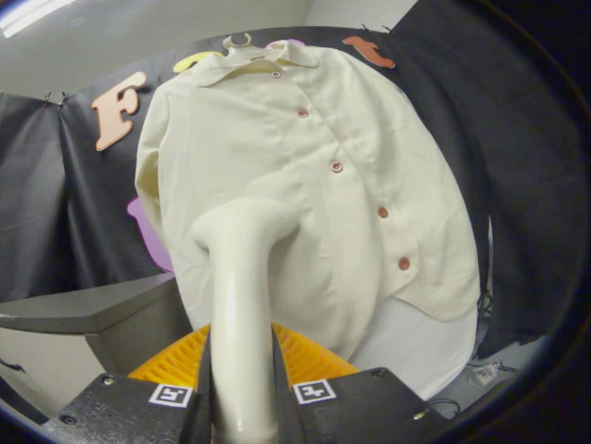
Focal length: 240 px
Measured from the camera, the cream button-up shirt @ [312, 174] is 27.8 cm away.
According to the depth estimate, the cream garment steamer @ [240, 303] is 12.3 cm from the camera.
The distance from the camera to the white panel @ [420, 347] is 24.0 cm.
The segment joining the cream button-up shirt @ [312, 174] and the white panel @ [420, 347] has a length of 29.7 cm.
